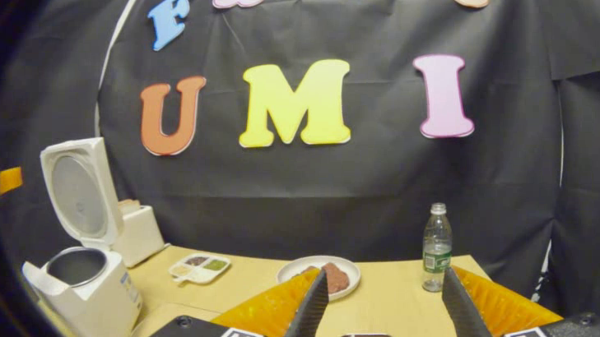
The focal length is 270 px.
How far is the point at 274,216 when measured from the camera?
839mm

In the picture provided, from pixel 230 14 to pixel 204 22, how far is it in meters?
0.11

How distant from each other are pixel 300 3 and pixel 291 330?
1042mm

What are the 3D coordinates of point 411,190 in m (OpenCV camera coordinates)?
(0.328, 0.076, 0.734)

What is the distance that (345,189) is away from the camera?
785 millimetres

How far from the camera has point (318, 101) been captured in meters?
0.80

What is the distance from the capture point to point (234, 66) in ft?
2.82

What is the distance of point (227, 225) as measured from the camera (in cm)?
86.2

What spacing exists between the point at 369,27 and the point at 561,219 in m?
1.02

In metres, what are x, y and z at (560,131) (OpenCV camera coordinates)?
(0.854, -0.155, 0.556)

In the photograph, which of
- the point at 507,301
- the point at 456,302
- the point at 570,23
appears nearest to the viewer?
the point at 507,301

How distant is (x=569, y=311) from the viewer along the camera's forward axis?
15.67 inches

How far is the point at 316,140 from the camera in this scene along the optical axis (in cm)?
80.6

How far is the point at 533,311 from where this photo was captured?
6.1 centimetres

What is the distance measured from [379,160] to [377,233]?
0.850 ft

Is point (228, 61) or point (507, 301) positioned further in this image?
point (228, 61)

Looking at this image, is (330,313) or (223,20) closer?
(330,313)

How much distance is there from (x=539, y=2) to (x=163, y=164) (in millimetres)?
1632

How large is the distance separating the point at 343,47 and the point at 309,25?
16.3 cm

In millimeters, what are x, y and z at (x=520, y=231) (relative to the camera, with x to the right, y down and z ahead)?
(718, 252, 631)

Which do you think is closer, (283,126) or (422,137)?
(422,137)

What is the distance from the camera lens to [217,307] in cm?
49.8

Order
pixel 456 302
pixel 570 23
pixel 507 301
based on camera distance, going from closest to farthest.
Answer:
pixel 507 301 < pixel 456 302 < pixel 570 23
